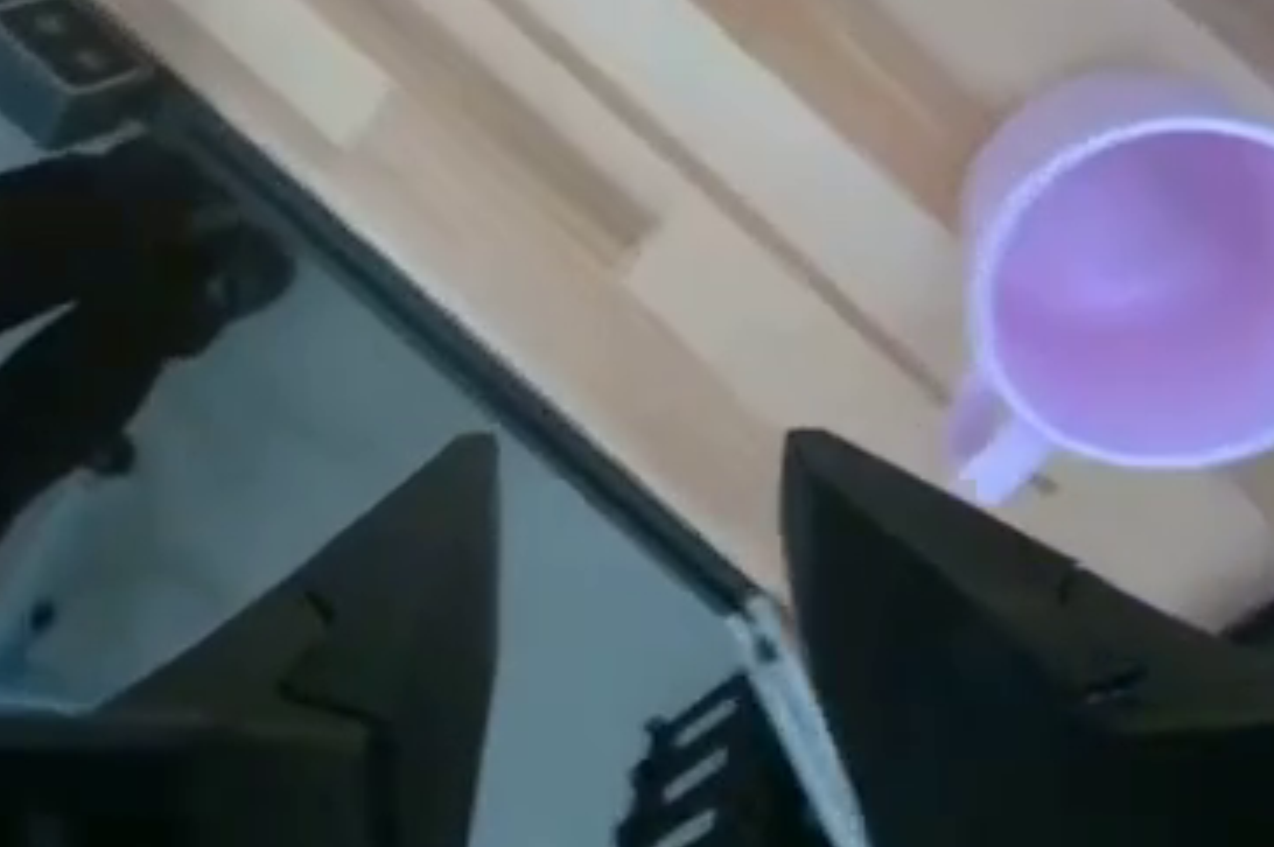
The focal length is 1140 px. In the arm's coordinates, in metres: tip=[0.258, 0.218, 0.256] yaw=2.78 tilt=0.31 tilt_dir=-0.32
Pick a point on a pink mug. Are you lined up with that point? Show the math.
Pink mug: at (1177, 295)
Where the gripper would land: (831, 35)
Gap right in the picture ≈ 0.108 m
Gap up in the picture ≈ -0.070 m
Picture right, in the arm's axes = (cos(yaw), sin(yaw)) = (cos(2.78), sin(2.78)) = (-0.935, 0.354)
Picture up, in the arm's axes = (-sin(yaw), cos(yaw)) = (-0.354, -0.935)
Move = gap right × picture right + gap up × picture up = 0.108 × (-0.935, 0.354) + (-0.070) × (-0.354, -0.935) = (-0.076, 0.104) m
New position = tip + move = (0.258, 0.218) + (-0.076, 0.104) = (0.182, 0.322) m
Length of the move = √((-0.076)² + 0.104²) = 0.129 m
Lined up (within 0.02 m)? 0.129 ≥ 0.02, so no
